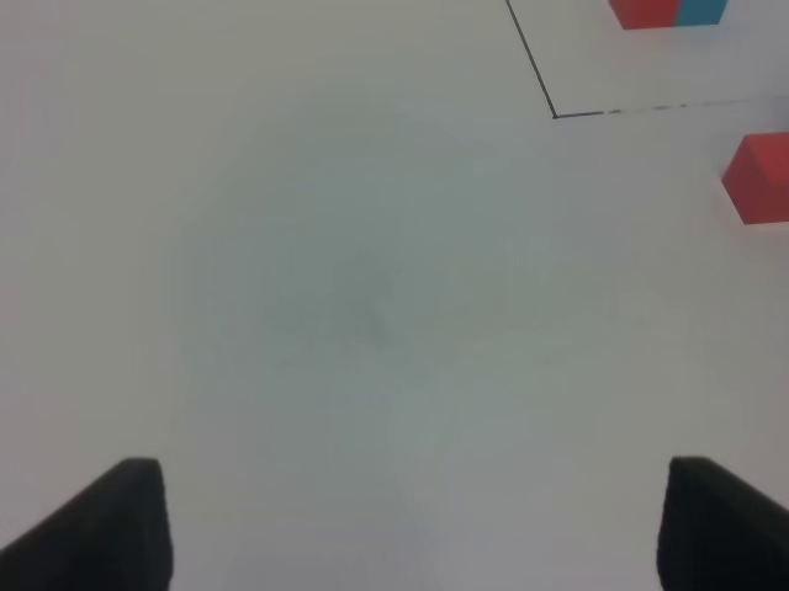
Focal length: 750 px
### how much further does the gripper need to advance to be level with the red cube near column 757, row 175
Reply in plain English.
Around 347 millimeters to go.

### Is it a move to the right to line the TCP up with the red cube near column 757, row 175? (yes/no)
Yes

